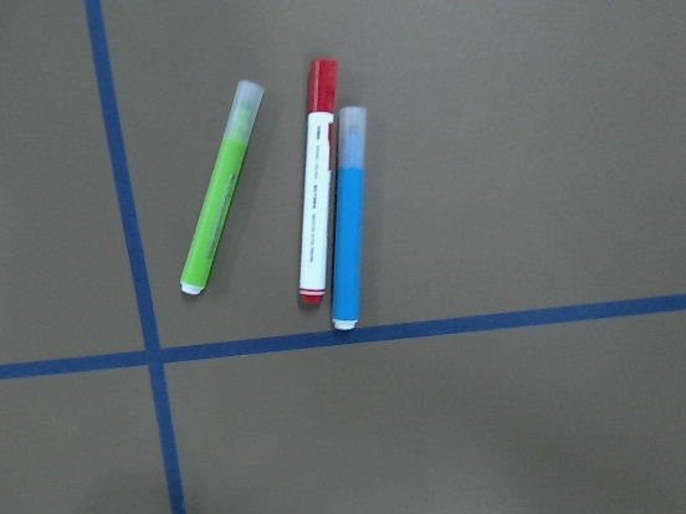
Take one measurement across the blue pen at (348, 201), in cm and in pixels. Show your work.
Real size ≈ 13.5 cm
Edges: (344, 329), (352, 107)
Size in the image = √((352 − 344)² + (329 − 107)²) = 222 px
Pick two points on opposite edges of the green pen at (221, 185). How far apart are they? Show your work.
Real size ≈ 13.5 cm
Edges: (190, 293), (252, 82)
Size in the image = √((252 − 190)² + (293 − 82)²) = 220 px
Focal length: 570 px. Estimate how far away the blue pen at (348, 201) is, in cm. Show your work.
Depth = focal length × real size / size in the image = 570 × 13.5 / 222 = 34.7 cm
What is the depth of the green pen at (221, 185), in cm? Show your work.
Depth = focal length × real size / size in the image = 570 × 13.5 / 220 = 35.0 cm
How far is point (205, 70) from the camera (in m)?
0.36
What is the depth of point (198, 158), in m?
0.36
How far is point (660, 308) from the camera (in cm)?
34.8
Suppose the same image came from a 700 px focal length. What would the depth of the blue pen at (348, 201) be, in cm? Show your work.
Depth = focal length × real size / size in the image = 700 × 13.5 / 222 = 42.6 cm
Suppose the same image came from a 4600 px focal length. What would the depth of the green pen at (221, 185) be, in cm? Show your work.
Depth = focal length × real size / size in the image = 4600 × 13.5 / 220 = 282.3 cm
